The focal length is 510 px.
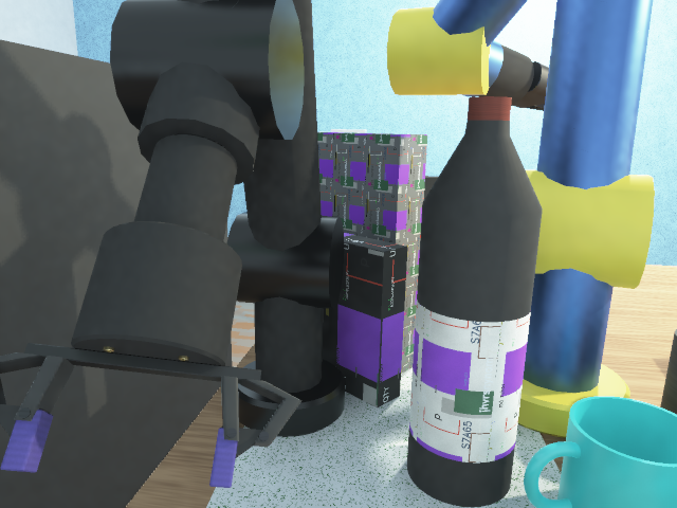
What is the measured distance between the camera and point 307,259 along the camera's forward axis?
45.7 centimetres

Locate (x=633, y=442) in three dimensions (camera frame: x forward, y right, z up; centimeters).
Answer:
(41.2, 23.7, -15.2)

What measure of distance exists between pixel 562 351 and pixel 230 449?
381 mm

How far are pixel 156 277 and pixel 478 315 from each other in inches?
8.98

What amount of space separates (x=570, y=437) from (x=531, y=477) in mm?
43

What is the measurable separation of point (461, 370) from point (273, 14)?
0.27 m

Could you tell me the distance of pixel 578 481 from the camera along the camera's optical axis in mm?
367

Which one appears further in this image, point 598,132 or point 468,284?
point 598,132

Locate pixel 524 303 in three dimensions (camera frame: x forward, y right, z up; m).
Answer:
(0.374, 0.135, -0.036)

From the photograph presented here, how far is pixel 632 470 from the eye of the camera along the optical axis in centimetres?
33.4

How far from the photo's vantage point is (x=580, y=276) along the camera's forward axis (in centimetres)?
48.5

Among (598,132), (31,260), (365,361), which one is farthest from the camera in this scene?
(31,260)

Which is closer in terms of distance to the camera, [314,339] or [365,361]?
[314,339]

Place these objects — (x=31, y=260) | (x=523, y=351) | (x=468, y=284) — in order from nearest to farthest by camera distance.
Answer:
1. (x=468, y=284)
2. (x=523, y=351)
3. (x=31, y=260)

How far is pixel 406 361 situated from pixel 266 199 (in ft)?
0.97

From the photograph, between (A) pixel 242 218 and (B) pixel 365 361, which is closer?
(A) pixel 242 218

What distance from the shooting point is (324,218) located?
48.4 cm

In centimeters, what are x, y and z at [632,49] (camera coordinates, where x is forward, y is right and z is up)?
(46.2, 26.5, 18.4)

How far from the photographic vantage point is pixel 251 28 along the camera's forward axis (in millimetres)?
289

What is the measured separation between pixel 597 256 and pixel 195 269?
37.6 centimetres

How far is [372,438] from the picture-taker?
0.49 metres

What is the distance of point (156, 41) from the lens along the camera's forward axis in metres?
0.30

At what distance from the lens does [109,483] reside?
0.86 metres
